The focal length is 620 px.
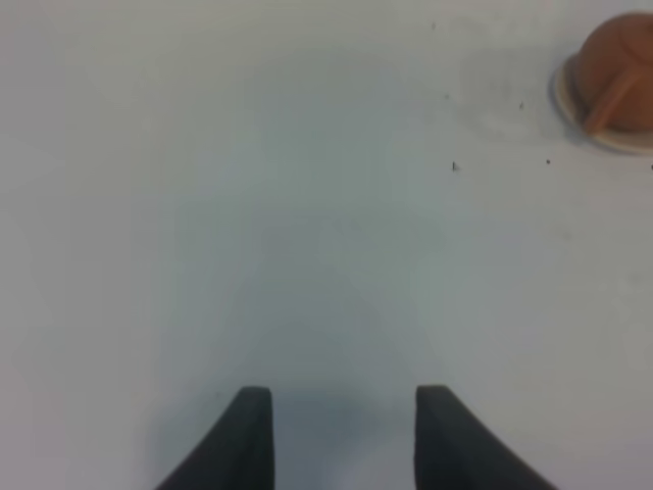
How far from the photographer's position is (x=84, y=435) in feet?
1.038

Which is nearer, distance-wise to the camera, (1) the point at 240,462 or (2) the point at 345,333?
(1) the point at 240,462

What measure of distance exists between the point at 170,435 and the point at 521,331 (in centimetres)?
20.5

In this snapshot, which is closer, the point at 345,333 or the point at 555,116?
the point at 345,333

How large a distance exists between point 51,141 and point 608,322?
1.195 feet

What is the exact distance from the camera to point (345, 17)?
481 millimetres

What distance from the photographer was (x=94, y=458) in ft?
1.023

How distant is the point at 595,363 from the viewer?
0.360 m

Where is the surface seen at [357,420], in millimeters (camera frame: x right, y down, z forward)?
(13, 91, 332)

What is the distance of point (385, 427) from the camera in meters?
0.331

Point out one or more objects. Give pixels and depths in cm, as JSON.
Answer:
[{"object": "brown teapot", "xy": [617, 69], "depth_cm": 42.3}]

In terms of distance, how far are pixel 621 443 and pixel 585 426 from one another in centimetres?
2.1

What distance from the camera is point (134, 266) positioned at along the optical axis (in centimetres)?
36.4

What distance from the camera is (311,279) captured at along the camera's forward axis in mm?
370

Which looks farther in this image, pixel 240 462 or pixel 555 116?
pixel 555 116

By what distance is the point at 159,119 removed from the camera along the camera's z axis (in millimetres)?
418

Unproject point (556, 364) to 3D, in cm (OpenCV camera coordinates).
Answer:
(12.8, 6.6, 35.7)

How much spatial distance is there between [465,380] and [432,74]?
23.3 cm
